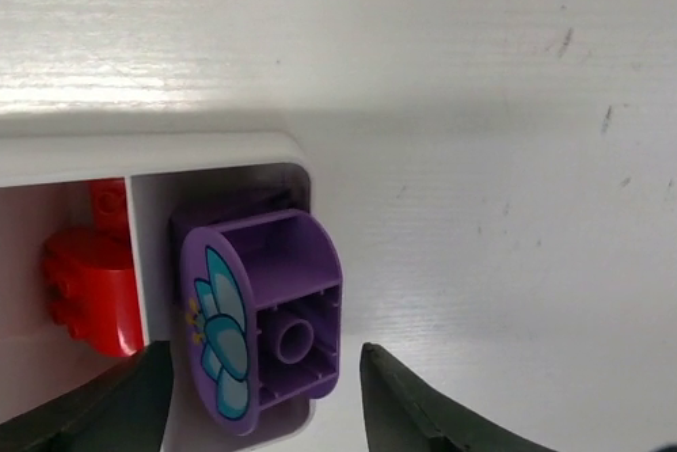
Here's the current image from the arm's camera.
Do you know how wide the purple lego at (259,274) is? Approximately 4.5 cm
